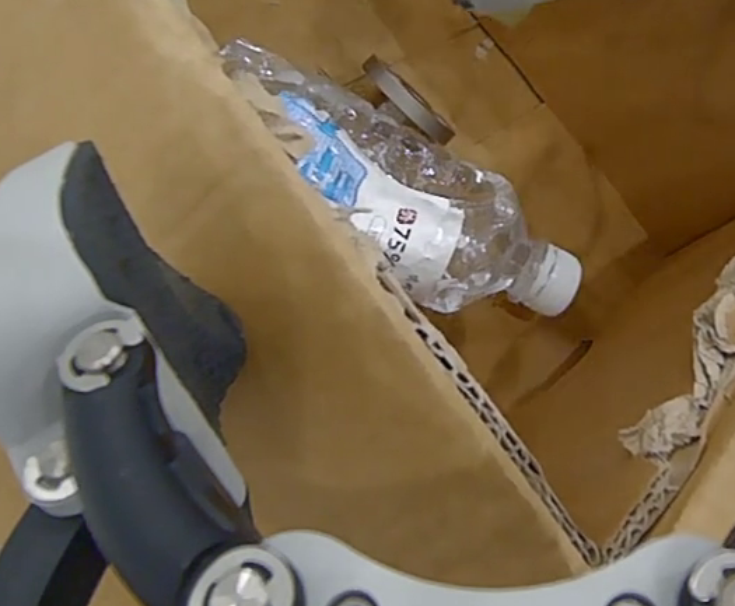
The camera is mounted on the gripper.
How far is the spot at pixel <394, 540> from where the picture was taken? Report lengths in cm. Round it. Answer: roughly 14 centimeters
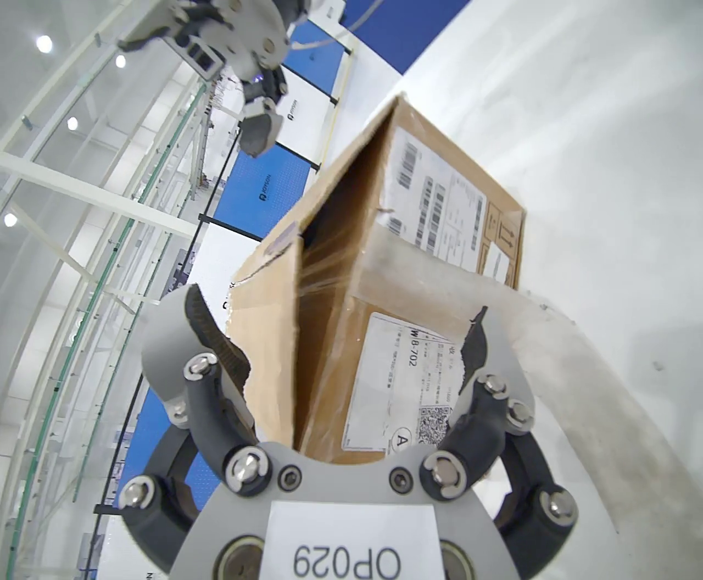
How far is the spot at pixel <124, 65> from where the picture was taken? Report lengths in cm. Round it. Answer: roughly 394 centimeters
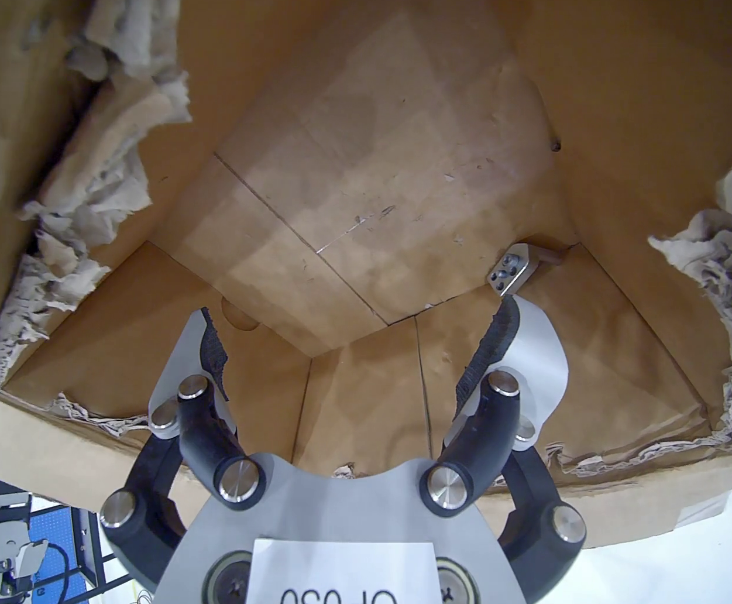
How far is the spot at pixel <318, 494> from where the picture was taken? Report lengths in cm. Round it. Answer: roughly 6 centimeters
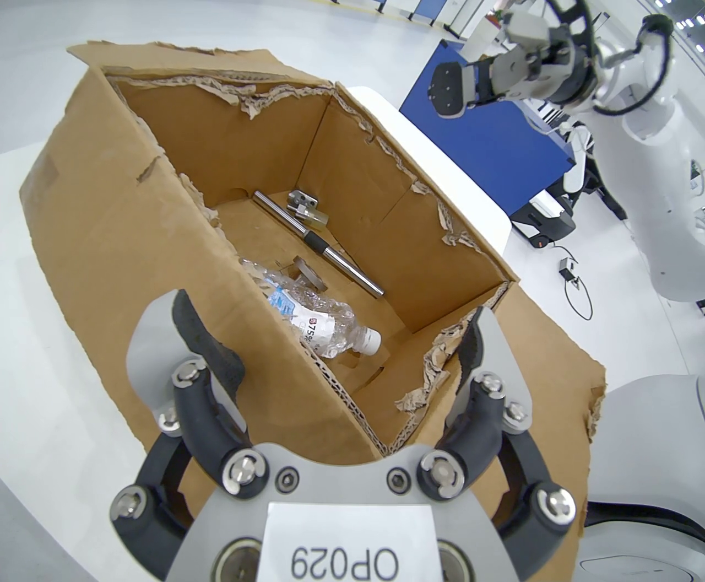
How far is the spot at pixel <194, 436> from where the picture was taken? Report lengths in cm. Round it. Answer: roughly 6 centimeters
